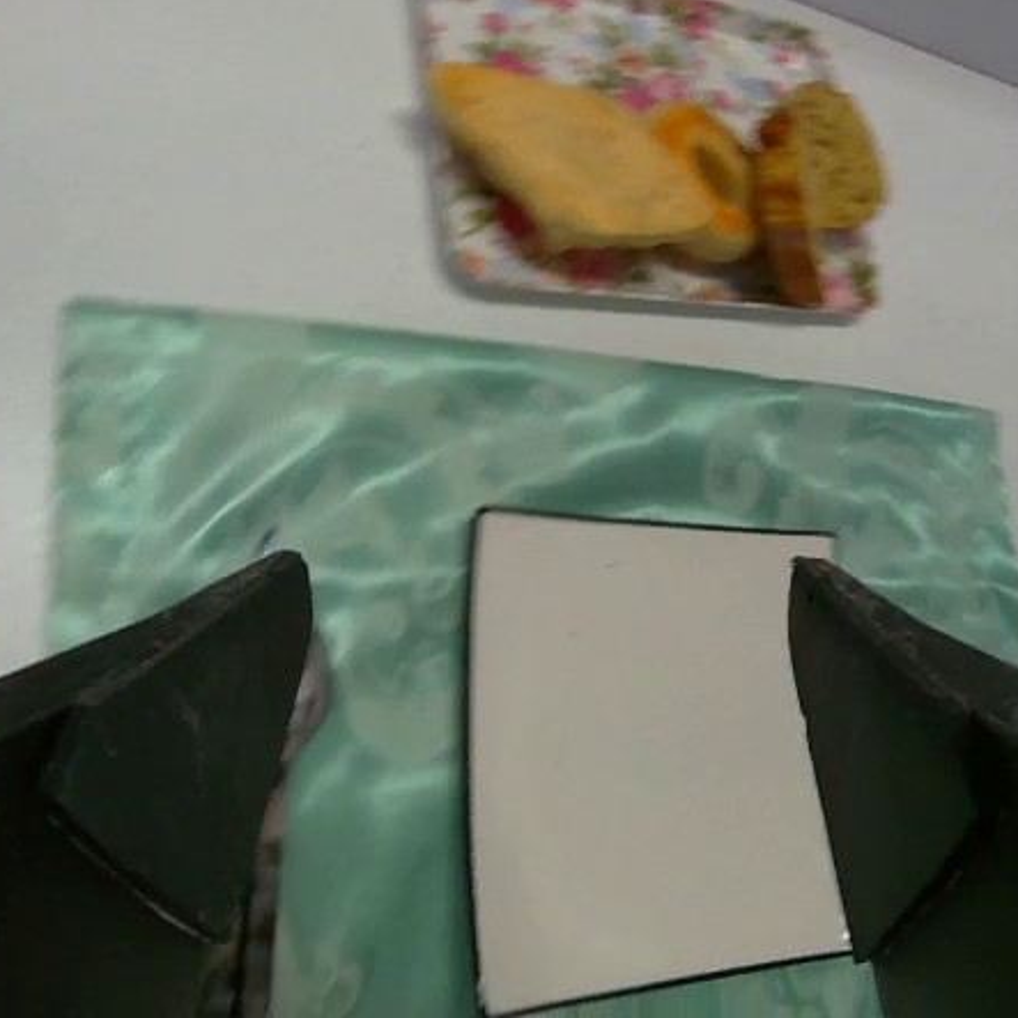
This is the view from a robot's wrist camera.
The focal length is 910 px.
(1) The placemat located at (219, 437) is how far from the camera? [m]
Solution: 0.382 metres
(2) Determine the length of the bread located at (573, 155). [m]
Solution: 0.121 metres
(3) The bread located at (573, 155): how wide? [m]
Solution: 0.074 metres
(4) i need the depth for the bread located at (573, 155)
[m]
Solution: 0.451 metres
